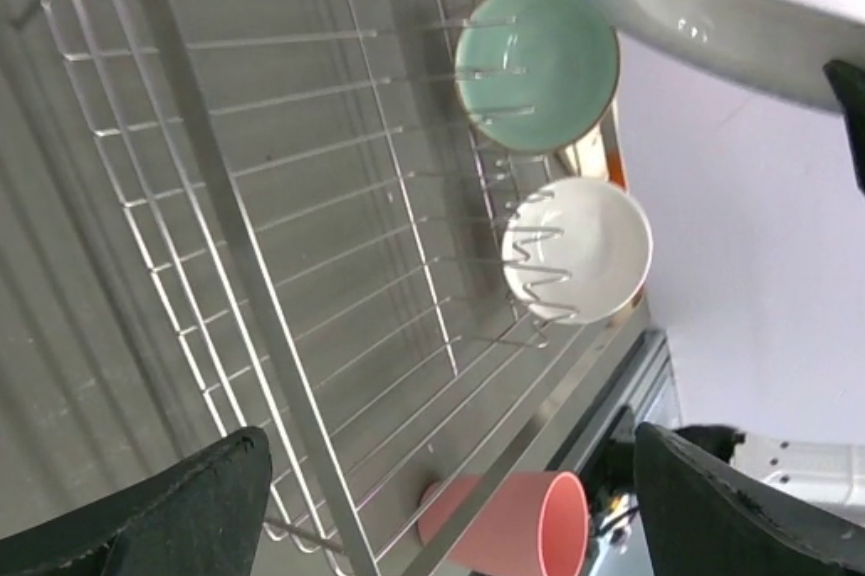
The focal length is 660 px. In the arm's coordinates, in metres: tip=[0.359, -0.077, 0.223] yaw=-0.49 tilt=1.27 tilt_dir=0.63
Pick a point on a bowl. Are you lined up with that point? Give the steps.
Bowl: at (534, 52)
Going straight down, the gripper lands at: (49, 450)
Offset right in the image ≈ 0.275 m
Offset up in the image ≈ 0.298 m
Image right, in the arm's axes = (cos(yaw), sin(yaw)) = (cos(-0.49), sin(-0.49)) = (0.882, -0.471)
Image up, in the arm's axes = (-sin(yaw), cos(yaw)) = (0.471, 0.882)
Move = offset right * image right + offset up * image up = 0.275 * (0.882, -0.471) + 0.298 * (0.471, 0.882) = (0.383, 0.133) m
Target = tip + move = (0.359, -0.077) + (0.383, 0.133) = (0.742, 0.056) m
Length of the move = sqrt(0.383^2 + 0.133^2) = 0.405 m
Lined up (within 0.02 m)? 0.405 >= 0.02, so no
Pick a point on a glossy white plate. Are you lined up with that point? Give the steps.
Glossy white plate: at (576, 247)
Going straight down, the gripper lands at: (49, 450)
Offset right in the image ≈ 0.351 m
Offset up in the image ≈ 0.168 m
Image right, in the arm's axes = (cos(yaw), sin(yaw)) = (cos(-0.49), sin(-0.49)) = (0.882, -0.471)
Image up, in the arm's axes = (-sin(yaw), cos(yaw)) = (0.471, 0.882)
Move = offset right * image right + offset up * image up = 0.351 * (0.882, -0.471) + 0.168 * (0.471, 0.882) = (0.389, -0.017) m
Target = tip + move = (0.359, -0.077) + (0.389, -0.017) = (0.748, -0.094) m
Length of the move = sqrt(0.389^2 + (-0.017)^2) = 0.389 m
Lined up (within 0.02 m)? 0.389 >= 0.02, so no
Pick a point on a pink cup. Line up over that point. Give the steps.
Pink cup: at (528, 536)
Going straight down, the gripper lands at: (49, 450)
Offset right in the image ≈ 0.252 m
Offset up in the image ≈ -0.050 m
Image right, in the arm's axes = (cos(yaw), sin(yaw)) = (cos(-0.49), sin(-0.49)) = (0.882, -0.471)
Image up, in the arm's axes = (-sin(yaw), cos(yaw)) = (0.471, 0.882)
Move = offset right * image right + offset up * image up = 0.252 * (0.882, -0.471) + (-0.050) * (0.471, 0.882) = (0.199, -0.163) m
Target = tip + move = (0.359, -0.077) + (0.199, -0.163) = (0.558, -0.240) m
Length of the move = sqrt(0.199^2 + (-0.163)^2) = 0.257 m
Lined up already (within 0.02 m)? 0.257 >= 0.02, so no
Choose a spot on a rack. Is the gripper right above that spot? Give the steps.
Rack: at (314, 204)
Going straight down, the gripper lands at: (49, 450)
Offset right in the image ≈ 0.137 m
Offset up in the image ≈ 0.153 m
Image right, in the arm's axes = (cos(yaw), sin(yaw)) = (cos(-0.49), sin(-0.49)) = (0.882, -0.471)
Image up, in the arm's axes = (-sin(yaw), cos(yaw)) = (0.471, 0.882)
Move = offset right * image right + offset up * image up = 0.137 * (0.882, -0.471) + 0.153 * (0.471, 0.882) = (0.193, 0.070) m
Target = tip + move = (0.359, -0.077) + (0.193, 0.070) = (0.552, -0.007) m
Length of the move = sqrt(0.193^2 + 0.070^2) = 0.205 m
Lined up (within 0.02 m)? 0.205 >= 0.02, so no
